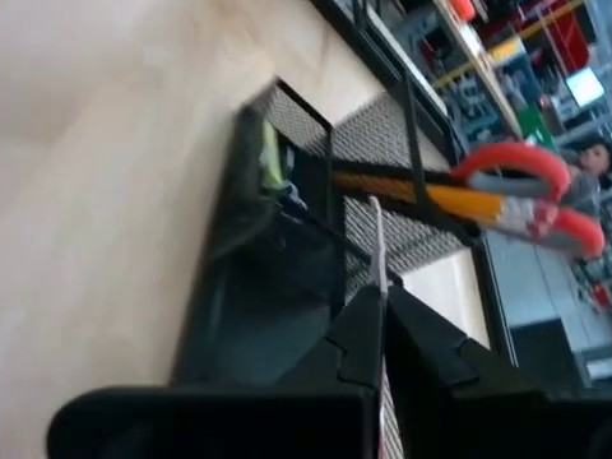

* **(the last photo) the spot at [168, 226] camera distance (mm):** 204
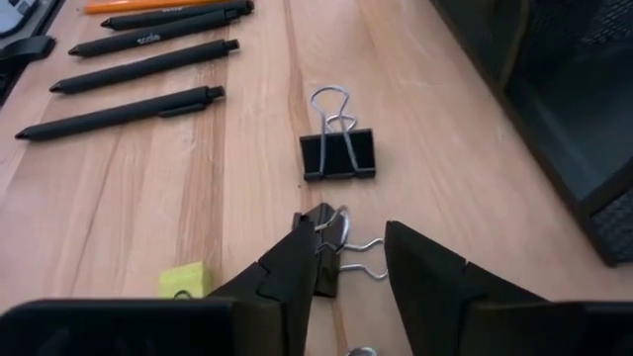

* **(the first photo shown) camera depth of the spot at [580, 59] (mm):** 2878
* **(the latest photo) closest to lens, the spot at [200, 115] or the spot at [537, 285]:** spot at [537, 285]
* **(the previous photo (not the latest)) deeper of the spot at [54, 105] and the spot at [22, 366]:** spot at [54, 105]
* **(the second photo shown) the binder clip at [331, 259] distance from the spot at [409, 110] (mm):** 85
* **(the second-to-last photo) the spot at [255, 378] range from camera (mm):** 199
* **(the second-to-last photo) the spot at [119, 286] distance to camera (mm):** 174
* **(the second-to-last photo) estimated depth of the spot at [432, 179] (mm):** 193
